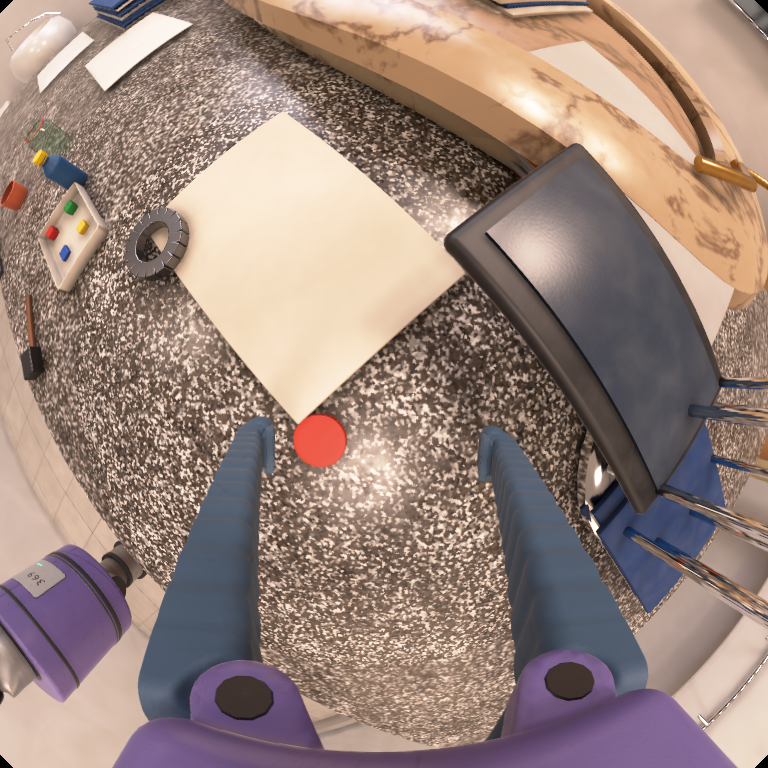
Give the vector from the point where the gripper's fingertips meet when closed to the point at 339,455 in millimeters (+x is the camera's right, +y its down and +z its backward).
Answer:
(-44, 21, -58)

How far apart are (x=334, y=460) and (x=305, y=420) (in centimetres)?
5.6

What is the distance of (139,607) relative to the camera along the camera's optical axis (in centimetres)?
122.9

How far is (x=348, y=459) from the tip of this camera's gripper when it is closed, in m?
0.086

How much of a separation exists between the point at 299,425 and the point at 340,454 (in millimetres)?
57

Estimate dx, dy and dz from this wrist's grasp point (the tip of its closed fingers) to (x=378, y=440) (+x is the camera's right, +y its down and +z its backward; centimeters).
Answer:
(0.0, 0.6, -7.3)

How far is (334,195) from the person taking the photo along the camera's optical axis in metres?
0.340

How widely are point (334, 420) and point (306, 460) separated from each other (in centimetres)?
5.8

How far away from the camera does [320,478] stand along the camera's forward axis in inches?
14.55

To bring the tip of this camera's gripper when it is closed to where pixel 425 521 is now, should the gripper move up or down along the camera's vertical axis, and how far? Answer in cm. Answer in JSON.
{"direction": "down", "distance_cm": 11.3}

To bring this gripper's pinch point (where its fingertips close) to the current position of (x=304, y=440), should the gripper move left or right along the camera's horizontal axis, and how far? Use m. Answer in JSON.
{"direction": "left", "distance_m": 0.084}

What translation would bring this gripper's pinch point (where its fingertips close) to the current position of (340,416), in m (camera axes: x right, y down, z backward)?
(-0.044, -0.022, -0.070)

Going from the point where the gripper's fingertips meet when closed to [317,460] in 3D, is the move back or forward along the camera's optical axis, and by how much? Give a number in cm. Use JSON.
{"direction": "forward", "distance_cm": 5.7}

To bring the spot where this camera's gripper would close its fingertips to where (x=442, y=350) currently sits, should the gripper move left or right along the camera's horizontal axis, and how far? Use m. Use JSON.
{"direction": "right", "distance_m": 0.074}

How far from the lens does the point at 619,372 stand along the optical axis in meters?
0.230

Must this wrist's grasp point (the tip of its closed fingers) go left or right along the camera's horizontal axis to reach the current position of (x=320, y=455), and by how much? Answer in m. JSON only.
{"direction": "left", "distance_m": 0.066}

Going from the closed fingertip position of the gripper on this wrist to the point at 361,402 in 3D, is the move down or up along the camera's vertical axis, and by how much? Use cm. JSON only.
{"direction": "up", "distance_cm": 3.8}

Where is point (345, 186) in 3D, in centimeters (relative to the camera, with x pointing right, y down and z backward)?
(-4.7, -24.1, -34.0)

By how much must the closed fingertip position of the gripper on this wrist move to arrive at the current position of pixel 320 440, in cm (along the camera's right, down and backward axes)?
(-6.5, 0.4, -5.7)

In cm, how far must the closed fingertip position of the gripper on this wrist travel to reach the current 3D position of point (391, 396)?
8.6
